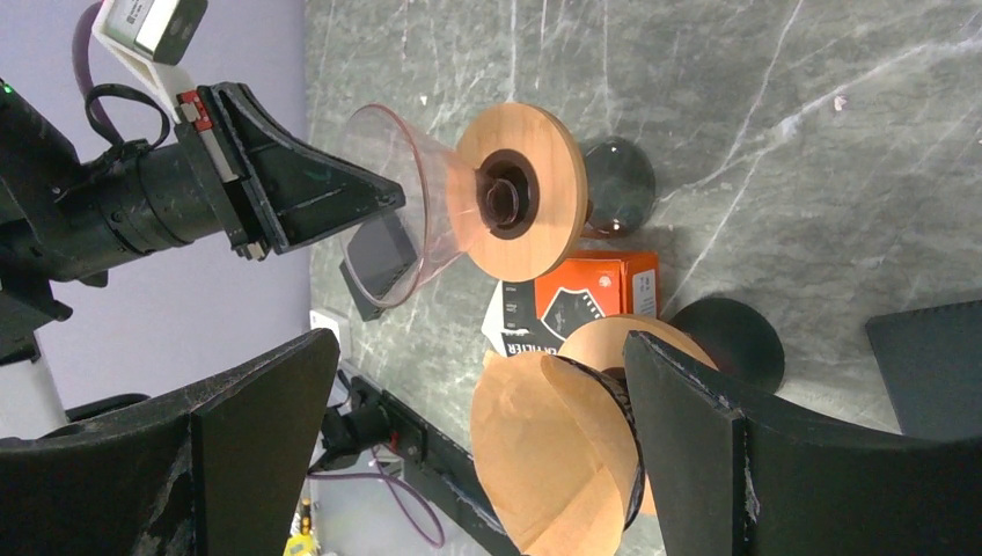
Q: Is the gripper more to the left than the brown paper filter at (557, 468) is? Yes or no?
A: Yes
Q: What's the along-axis gap between the gripper tips and the brown paper filter at (557, 468)? Round it. Use a full sentence.
A: The brown paper filter at (557, 468) lies ahead of the gripper tips, along the gripper axis, by 2 centimeters.
